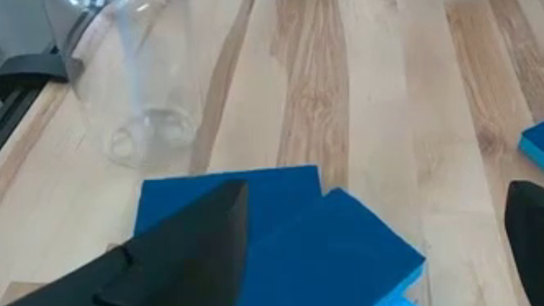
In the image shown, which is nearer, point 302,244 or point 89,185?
point 302,244

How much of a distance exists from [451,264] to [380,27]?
265mm

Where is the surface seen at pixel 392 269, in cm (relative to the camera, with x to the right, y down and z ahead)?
(6.2, 5.9, 27.0)

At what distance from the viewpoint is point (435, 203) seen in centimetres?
33.0

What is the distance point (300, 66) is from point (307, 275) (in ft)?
0.733

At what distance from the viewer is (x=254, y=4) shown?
543mm

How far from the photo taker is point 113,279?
2.71 inches

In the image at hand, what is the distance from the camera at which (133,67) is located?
302 mm

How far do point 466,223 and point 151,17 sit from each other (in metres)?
0.219

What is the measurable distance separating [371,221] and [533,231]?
8.09 inches

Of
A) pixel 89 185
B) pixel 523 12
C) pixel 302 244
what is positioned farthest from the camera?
pixel 523 12

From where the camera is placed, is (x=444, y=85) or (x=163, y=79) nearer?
(x=163, y=79)

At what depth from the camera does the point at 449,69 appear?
16.92 inches

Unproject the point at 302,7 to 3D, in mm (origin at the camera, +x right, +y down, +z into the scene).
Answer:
(31, -149, 530)

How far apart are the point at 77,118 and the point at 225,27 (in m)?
0.169

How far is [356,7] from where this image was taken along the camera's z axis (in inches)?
20.52

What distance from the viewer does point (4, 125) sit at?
410 millimetres

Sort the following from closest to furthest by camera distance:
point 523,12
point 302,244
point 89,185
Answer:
point 302,244 < point 89,185 < point 523,12

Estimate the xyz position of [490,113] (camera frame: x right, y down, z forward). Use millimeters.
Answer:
(166, -30, 386)

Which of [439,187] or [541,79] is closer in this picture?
[439,187]

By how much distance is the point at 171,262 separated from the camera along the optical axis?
7.2 cm

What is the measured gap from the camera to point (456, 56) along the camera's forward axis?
44.3cm

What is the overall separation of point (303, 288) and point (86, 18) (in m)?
0.180
